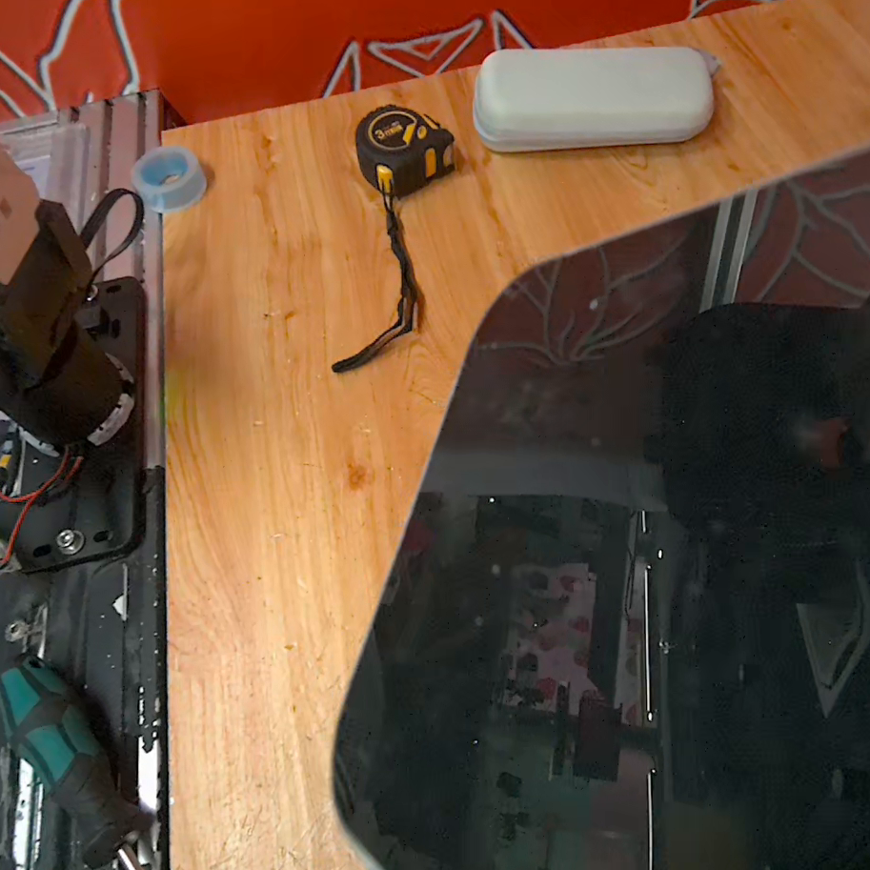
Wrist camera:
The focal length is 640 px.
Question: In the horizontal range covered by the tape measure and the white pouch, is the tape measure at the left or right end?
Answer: Left

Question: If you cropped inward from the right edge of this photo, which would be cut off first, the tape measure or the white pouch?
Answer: The white pouch

